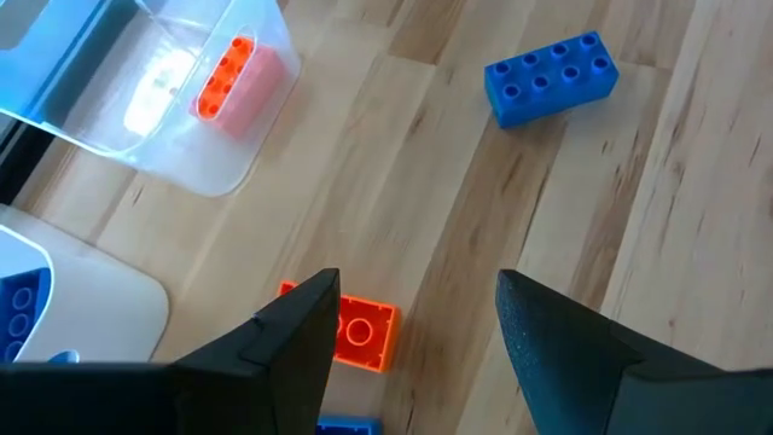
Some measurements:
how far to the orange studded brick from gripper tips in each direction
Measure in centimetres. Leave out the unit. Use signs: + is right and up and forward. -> (-2.5, -6.3, 6.8)
